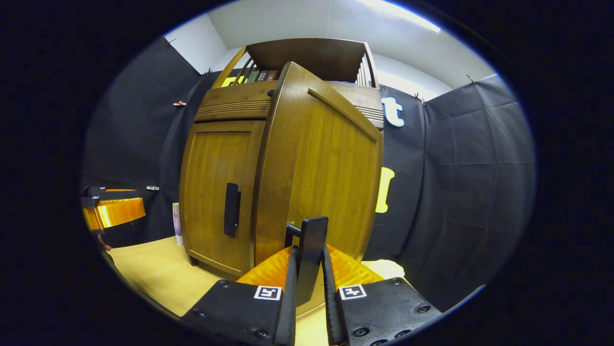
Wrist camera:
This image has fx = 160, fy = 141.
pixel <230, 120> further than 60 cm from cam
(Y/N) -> N
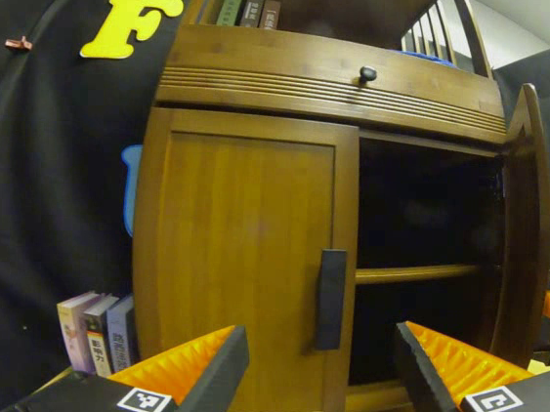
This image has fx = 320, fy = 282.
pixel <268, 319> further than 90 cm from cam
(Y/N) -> N
